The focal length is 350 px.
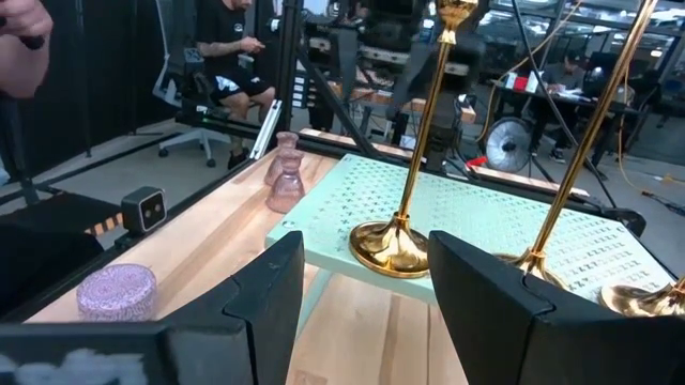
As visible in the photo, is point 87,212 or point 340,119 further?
point 87,212

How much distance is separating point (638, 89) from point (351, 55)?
17.549ft

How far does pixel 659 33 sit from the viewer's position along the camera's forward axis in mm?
3936

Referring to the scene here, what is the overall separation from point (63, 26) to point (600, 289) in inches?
118.07

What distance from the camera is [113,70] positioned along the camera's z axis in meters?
2.705

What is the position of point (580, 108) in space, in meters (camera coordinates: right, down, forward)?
(2.487, -0.852, 3.570)

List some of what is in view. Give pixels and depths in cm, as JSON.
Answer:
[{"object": "gold stem", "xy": [391, 245], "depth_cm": 24.5}]

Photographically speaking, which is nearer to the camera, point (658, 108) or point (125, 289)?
point (125, 289)

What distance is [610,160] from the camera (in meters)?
4.431

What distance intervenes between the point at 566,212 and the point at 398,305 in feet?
0.711

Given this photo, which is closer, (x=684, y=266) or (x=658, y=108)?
(x=684, y=266)

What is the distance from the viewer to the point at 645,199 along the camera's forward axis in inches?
143.17

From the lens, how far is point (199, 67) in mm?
829

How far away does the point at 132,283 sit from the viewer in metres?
0.319

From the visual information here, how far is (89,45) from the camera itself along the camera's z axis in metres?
2.437

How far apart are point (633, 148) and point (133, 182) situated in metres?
5.531

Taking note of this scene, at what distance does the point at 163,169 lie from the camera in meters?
2.601

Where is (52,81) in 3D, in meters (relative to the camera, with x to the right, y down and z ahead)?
(-1.864, -0.708, 2.239)
